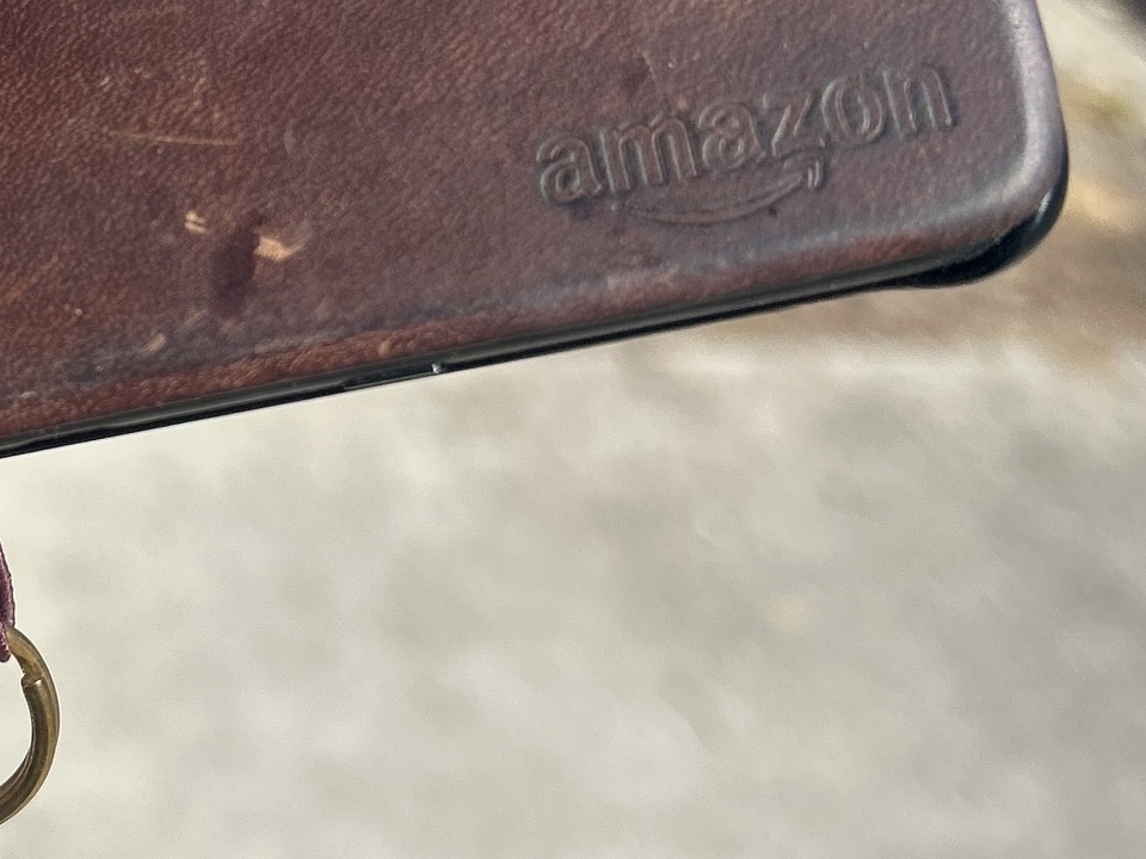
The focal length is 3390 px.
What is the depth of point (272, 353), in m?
0.263
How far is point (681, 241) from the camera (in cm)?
25.5
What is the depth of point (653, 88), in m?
0.258
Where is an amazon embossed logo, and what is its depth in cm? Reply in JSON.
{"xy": [741, 146], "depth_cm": 25.6}
